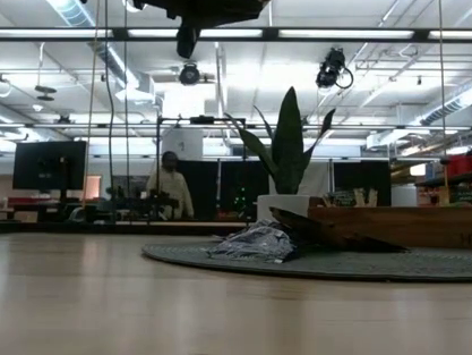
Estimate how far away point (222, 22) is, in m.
0.43
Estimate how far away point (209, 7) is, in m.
0.43
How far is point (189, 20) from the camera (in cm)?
44.5
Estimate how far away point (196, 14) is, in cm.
43.4
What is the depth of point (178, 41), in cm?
47.0
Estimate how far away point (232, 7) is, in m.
0.43
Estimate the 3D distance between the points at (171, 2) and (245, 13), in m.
0.08
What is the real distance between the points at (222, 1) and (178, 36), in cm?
8.5
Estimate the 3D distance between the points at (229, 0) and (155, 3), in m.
0.09
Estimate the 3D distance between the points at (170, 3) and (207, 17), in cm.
4.4
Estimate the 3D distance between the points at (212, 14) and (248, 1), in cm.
4.5
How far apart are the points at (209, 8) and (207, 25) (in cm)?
1.9
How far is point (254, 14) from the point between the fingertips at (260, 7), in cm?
1.1
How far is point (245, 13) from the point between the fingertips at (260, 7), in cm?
1.9
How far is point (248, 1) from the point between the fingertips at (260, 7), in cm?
2.1
